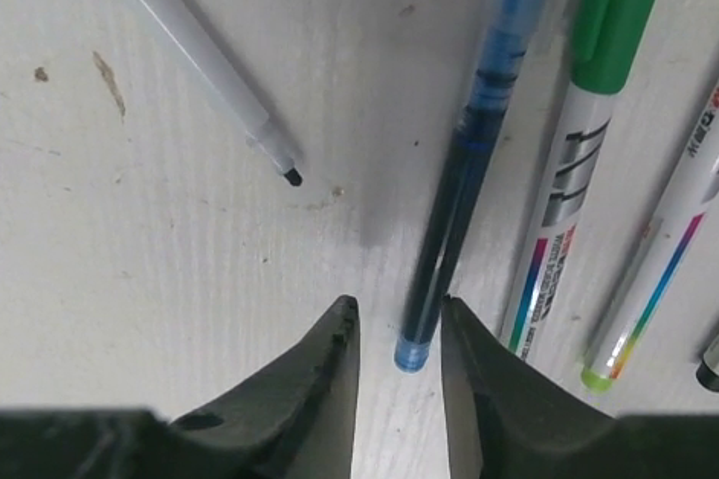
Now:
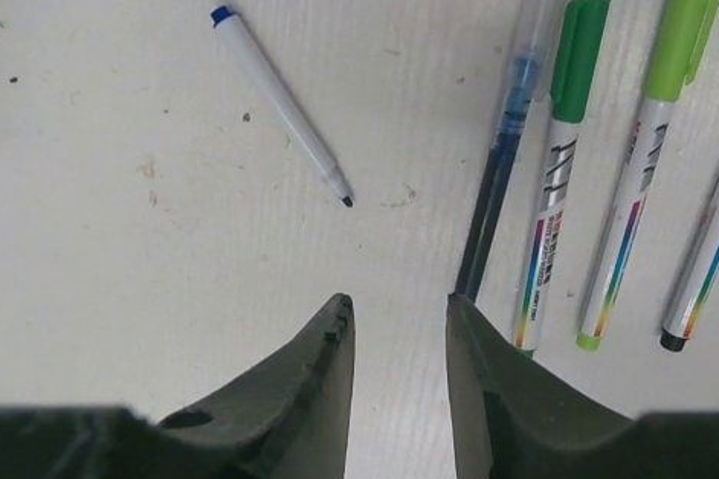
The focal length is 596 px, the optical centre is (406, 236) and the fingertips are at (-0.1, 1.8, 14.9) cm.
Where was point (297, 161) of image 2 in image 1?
[146, 143]
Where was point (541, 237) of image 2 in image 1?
[541, 261]
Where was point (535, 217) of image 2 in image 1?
[531, 232]
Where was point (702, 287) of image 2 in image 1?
out of view
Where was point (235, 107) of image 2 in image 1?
[18, 58]
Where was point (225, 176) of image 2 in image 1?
[33, 165]
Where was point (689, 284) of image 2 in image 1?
out of view
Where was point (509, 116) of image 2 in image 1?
[485, 80]
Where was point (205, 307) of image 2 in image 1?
[57, 332]
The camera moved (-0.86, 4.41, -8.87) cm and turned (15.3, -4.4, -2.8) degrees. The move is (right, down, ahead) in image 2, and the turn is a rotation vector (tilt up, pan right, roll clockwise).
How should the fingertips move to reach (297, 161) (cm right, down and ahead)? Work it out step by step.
In image 1: (146, 143)
Lens distortion: small
Corrected for the turn = (146, 143) rotated by (-15.3, 4.4, 2.8) degrees = (202, 293)
Disparity in y = 293 - 161 = 132 px
Pixels from centre = 293 - 236 = 57 px
Depth = (focal length * move down - pixels from centre * move ahead) / disparity = (596 * 4.41 - 57 * (-8.87)) / 132 = (2628.36 - (-505.59)) / 132 = 3133.95 / 132 = 23.7 cm
Right of the camera = (x - centre x) * depth / focal length = (297 - 406) * 23.7 / 596 = -4.3 cm
Down from the camera = (y - centre y) * depth / focal length = (161 - 236) * 23.7 / 596 = -3.0 cm
Offset = (right, down, depth) - fingertips = (-4.3, -3.0, 23.7) - (-0.1, 1.8, 14.9) = (-4.2, -4.8, 8.8) cm
Between the fingers? no
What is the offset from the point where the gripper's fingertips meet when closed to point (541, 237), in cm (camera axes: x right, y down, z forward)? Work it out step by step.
In image 1: (541, 261)
Lens distortion: small
Corrected for the turn = (541, 261) rotated by (-15.3, 4.4, 2.8) degrees = (593, 437)
Disparity in y = 437 - 237 = 200 px
Pixels from centre = 437 - 236 = 201 px
Depth = (focal length * move down - pixels from centre * move ahead) / disparity = (596 * 4.41 - 201 * (-8.87)) / 200 = (2628.36 - (-1782.87)) / 200 = 4411.23 / 200 = 22.1 cm
Right of the camera = (x - centre x) * depth / focal length = (541 - 406) * 22.1 / 596 = 5.0 cm
Down from the camera = (y - centre y) * depth / focal length = (237 - 236) * 22.1 / 596 = 0.0 cm
Offset = (right, down, depth) - fingertips = (5.0, 0.0, 22.1) - (-0.1, 1.8, 14.9) = (5.1, -1.8, 7.2) cm
Between the fingers? no
